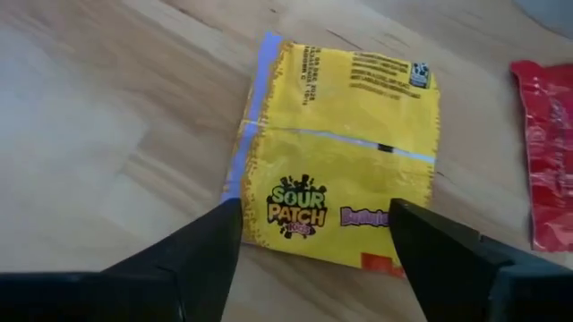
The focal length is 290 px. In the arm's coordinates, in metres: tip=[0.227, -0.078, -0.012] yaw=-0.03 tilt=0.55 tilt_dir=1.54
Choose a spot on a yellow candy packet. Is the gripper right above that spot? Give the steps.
Yellow candy packet: at (336, 170)
Spot straight below the gripper: (320, 210)
Offset right in the image ~ 0.006 m
Offset up in the image ~ 0.015 m
Image right, in the arm's axes = (cos(yaw), sin(yaw)) = (cos(-0.03), sin(-0.03)) = (1.000, -0.030)
Image up, in the arm's axes = (-sin(yaw), cos(yaw)) = (0.030, 1.000)
Move = offset right * image right + offset up * image up = 0.006 * (1.000, -0.030) + 0.015 * (0.030, 1.000) = (0.006, 0.015) m
New position = tip + move = (0.227, -0.078) + (0.006, 0.015) = (0.233, -0.063) m
Distance to move = sqrt(0.006**2 + 0.015**2) = 0.016 m
Lined up (within 0.02 m)? 0.016 < 0.02, so yes
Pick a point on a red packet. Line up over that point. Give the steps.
Red packet: at (542, 152)
Spot straight below the gripper: (320, 210)
Offset right in the image ~ 0.092 m
Offset up in the image ~ 0.025 m
Image right, in the arm's axes = (cos(yaw), sin(yaw)) = (cos(-0.03), sin(-0.03)) = (1.000, -0.030)
Image up, in the arm's axes = (-sin(yaw), cos(yaw)) = (0.030, 1.000)
Move = offset right * image right + offset up * image up = 0.092 * (1.000, -0.030) + 0.025 * (0.030, 1.000) = (0.093, 0.022) m
New position = tip + move = (0.227, -0.078) + (0.093, 0.022) = (0.320, -0.056) m
Distance to move = sqrt(0.093**2 + 0.022**2) = 0.096 m
Already lined up (within 0.02 m)? 0.096 >= 0.02, so no
